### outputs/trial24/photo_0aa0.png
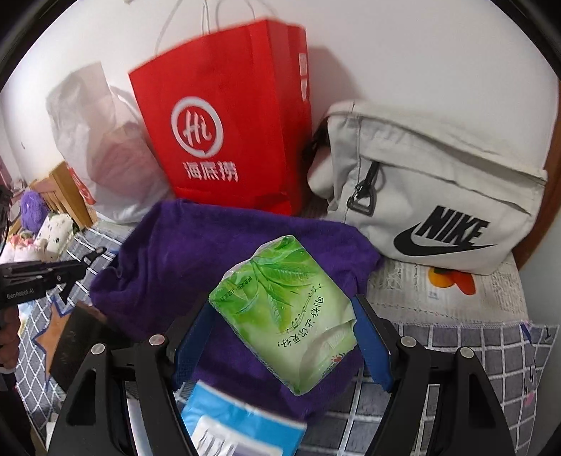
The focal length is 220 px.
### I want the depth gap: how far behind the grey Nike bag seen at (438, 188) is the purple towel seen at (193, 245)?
127 mm

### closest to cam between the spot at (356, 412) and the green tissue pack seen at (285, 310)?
the green tissue pack seen at (285, 310)

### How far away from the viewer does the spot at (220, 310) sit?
95 mm

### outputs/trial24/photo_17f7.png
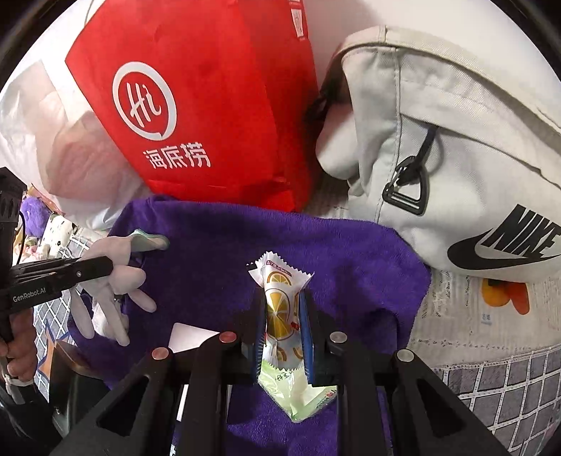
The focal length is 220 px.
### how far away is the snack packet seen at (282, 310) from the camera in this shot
110 mm

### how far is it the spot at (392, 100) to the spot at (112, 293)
277 mm

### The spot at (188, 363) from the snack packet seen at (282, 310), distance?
57 mm

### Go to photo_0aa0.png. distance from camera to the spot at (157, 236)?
325 mm

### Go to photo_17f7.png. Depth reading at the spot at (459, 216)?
112 mm

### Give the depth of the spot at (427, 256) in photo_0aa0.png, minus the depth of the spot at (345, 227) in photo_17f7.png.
58 mm

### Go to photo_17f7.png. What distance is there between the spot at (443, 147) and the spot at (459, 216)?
48 mm

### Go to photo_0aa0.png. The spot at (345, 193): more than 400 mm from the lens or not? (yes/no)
no

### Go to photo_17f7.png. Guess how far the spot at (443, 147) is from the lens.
101 mm

